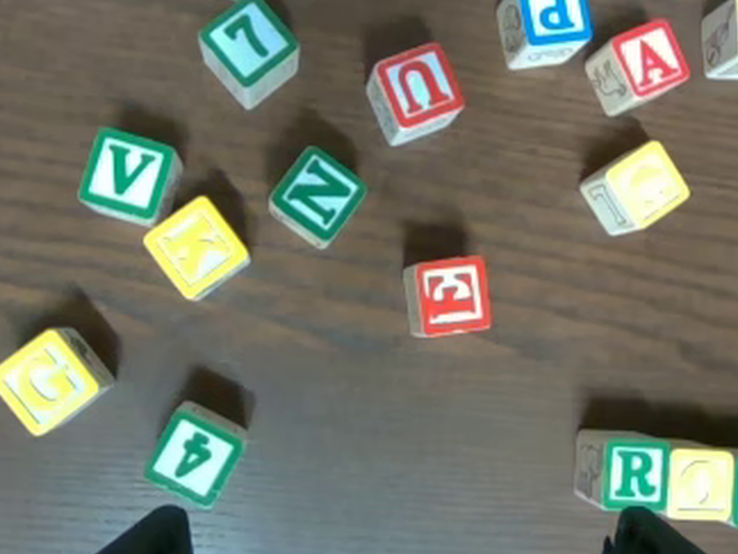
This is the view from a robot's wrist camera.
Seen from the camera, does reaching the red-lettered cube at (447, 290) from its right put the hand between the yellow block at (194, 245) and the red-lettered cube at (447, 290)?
no
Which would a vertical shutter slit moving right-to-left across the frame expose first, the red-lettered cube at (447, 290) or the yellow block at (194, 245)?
the red-lettered cube
